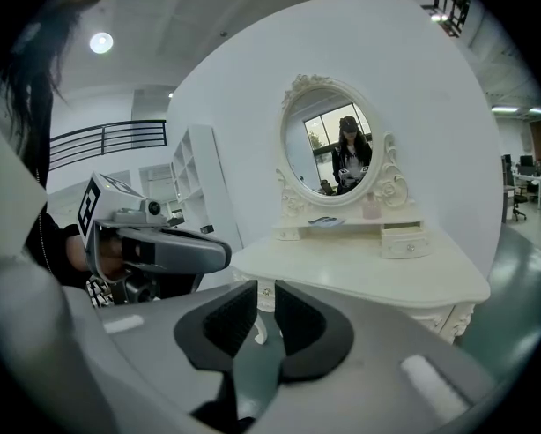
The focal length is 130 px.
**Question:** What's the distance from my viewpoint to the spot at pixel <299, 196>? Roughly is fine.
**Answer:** ~747 mm

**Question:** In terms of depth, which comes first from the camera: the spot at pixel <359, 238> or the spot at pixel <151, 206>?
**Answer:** The spot at pixel <151, 206>

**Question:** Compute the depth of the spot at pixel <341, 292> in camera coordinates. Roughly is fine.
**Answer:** ~303 mm

